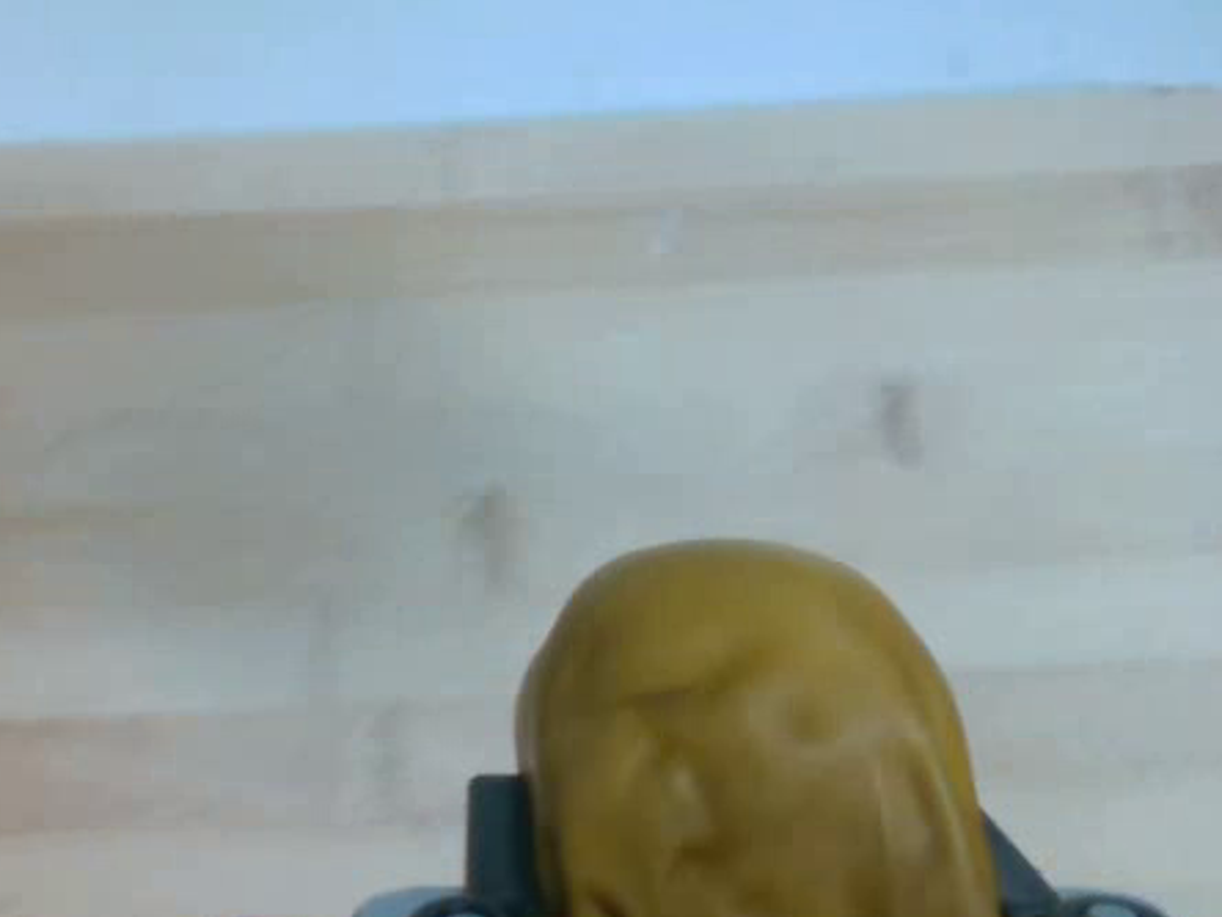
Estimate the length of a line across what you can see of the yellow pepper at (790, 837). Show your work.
True span ≈ 4.0 cm
Edge pixels: (542, 884), (978, 803)
Span in the image = √((978 - 542)² + (884 - 803)²) = 443 px
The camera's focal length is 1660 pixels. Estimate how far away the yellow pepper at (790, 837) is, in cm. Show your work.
Distance = focal length × true span / span in the image = 1660 × 4.0 / 443 = 15.0 cm
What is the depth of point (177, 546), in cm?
37.4
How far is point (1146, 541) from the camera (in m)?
0.38
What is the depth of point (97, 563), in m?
0.37
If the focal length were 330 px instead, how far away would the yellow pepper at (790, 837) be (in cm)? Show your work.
Distance = focal length × true span / span in the image = 330 × 4.0 / 443 = 3.0 cm
